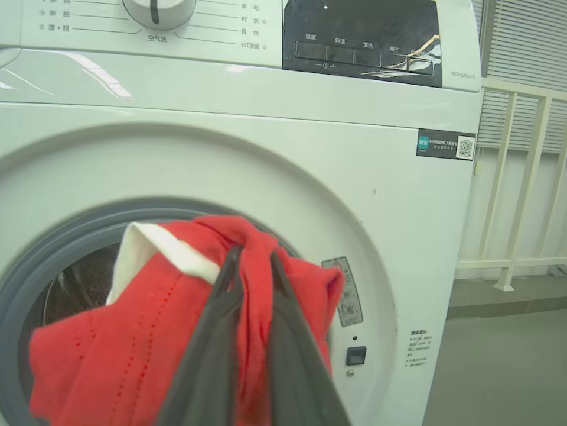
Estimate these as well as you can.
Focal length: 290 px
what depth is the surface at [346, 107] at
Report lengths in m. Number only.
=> 0.261
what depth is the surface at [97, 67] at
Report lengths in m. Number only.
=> 0.203
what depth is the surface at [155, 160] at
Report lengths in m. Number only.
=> 0.233
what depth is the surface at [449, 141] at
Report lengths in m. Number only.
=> 0.293
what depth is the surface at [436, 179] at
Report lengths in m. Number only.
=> 0.296
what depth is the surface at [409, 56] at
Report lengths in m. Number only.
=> 0.275
